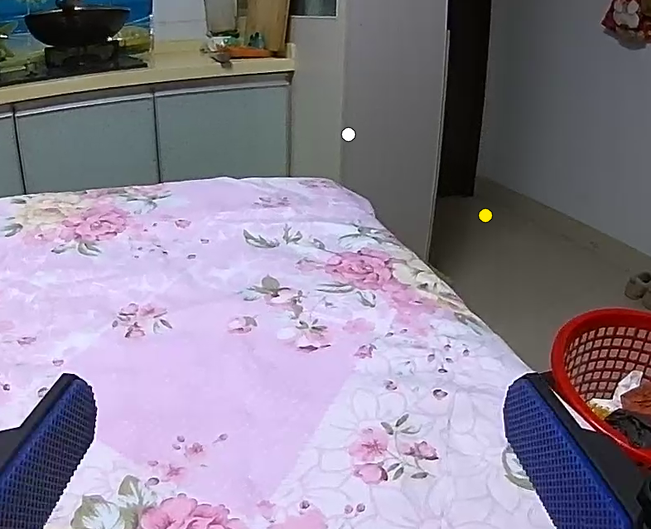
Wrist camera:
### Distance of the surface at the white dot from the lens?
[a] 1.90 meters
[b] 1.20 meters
[b]

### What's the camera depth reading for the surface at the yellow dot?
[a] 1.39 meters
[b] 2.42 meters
[b]

